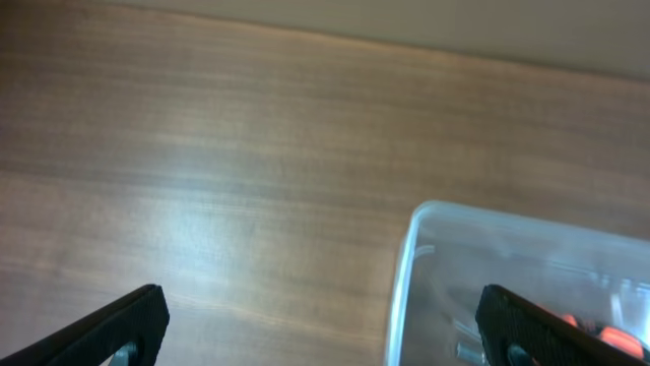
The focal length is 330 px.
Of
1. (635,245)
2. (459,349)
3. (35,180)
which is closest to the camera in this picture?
(459,349)

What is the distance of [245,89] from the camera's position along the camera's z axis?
17.25 inches

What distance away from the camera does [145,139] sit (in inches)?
16.39

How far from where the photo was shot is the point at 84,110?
0.433 m

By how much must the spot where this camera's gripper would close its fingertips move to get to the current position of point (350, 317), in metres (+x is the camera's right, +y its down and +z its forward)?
(0.028, 0.105, 0.247)

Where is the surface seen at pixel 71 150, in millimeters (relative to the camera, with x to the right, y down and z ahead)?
(-321, -42, 413)

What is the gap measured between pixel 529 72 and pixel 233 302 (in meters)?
0.472

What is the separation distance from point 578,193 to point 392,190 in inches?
8.59

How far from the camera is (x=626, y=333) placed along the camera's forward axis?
319 mm

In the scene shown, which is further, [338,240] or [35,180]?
[35,180]

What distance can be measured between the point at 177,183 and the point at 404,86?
313 mm

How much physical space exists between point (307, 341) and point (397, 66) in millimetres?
357

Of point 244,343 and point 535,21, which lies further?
point 535,21

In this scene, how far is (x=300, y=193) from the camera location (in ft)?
1.274

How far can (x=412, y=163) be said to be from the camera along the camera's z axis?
399 mm

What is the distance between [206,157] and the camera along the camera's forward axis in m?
0.406

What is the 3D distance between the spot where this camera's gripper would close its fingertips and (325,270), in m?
0.270

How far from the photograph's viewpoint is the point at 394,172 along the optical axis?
0.395 m

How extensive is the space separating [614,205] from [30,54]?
0.790 metres

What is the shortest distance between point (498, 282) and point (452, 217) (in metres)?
0.129

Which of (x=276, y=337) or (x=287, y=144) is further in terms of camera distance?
(x=287, y=144)

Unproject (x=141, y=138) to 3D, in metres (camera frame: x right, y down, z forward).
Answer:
(-0.233, -0.058, 0.417)

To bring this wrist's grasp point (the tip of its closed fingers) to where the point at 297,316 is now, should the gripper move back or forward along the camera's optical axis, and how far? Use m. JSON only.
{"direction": "forward", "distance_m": 0.248}

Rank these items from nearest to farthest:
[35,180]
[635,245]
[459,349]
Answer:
[459,349]
[635,245]
[35,180]

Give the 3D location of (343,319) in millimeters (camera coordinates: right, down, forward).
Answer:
(19, 141, 342)

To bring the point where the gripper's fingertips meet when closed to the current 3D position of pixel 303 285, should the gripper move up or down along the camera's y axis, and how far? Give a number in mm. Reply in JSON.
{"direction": "down", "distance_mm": 75}

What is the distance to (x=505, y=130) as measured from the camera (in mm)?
411
